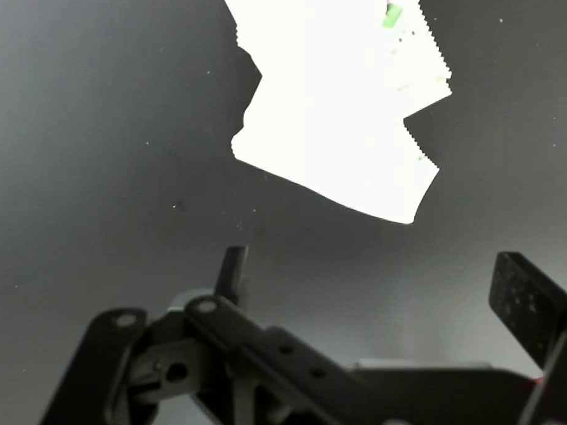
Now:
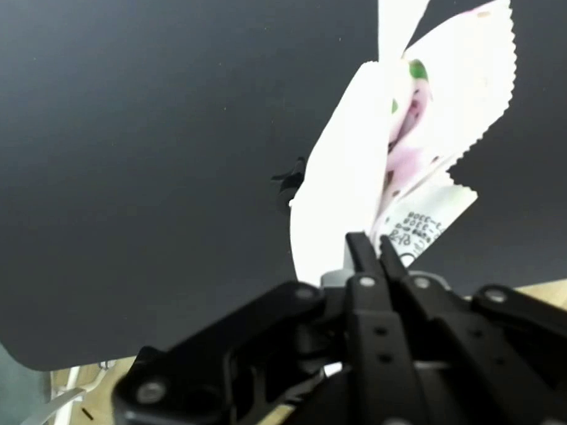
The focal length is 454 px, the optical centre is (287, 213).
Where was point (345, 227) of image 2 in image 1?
moved
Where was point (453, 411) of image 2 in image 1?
on the gripper
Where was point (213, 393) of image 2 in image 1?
on the gripper
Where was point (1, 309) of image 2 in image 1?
out of view
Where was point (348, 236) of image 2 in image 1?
moved
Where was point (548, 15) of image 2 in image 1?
out of view
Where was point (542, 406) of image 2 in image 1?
on the gripper
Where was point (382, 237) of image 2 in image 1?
moved
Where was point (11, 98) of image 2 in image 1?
out of view
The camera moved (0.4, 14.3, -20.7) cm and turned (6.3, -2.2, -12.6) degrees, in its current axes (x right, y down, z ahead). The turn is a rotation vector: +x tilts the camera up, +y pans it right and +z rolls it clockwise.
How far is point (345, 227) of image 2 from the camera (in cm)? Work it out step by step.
Same point in image 1: it moved, so can't triangulate
Depth ≈ 16.4 cm
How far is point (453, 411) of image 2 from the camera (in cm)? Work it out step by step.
Same point in image 1: it moves with the camera, so can't triangulate
Depth ≈ 8.4 cm
